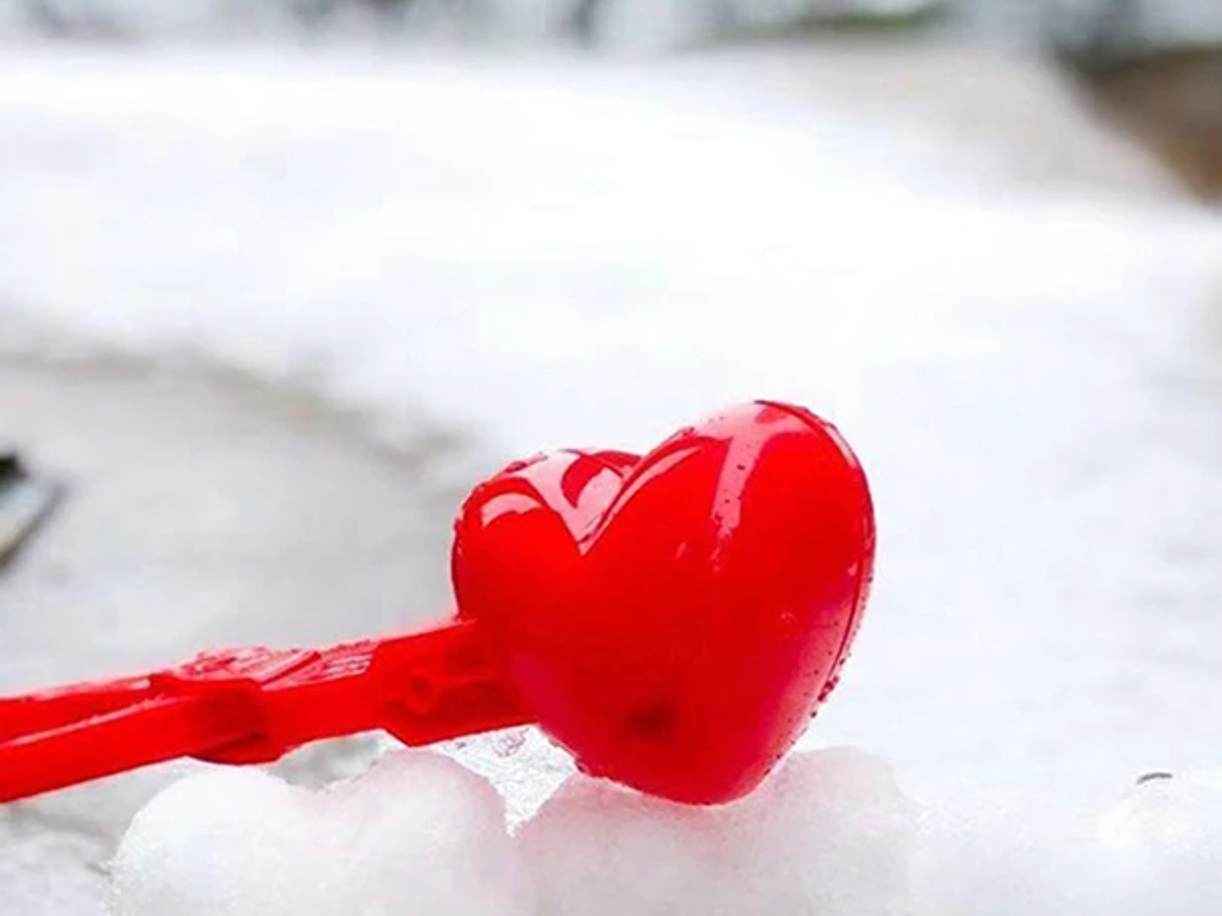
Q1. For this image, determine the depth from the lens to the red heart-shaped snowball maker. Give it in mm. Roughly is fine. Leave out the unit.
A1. 510

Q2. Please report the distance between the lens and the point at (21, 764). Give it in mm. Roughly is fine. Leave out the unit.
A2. 544

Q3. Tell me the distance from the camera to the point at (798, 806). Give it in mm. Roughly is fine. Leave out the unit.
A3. 536

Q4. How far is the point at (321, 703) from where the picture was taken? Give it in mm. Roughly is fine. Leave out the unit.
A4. 540

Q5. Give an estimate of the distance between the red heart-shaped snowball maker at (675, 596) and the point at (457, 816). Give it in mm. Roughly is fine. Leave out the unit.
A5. 52

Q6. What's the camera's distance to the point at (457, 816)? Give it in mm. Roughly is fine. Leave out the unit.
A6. 524

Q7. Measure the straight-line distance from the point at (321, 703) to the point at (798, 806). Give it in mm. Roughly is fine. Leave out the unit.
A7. 82

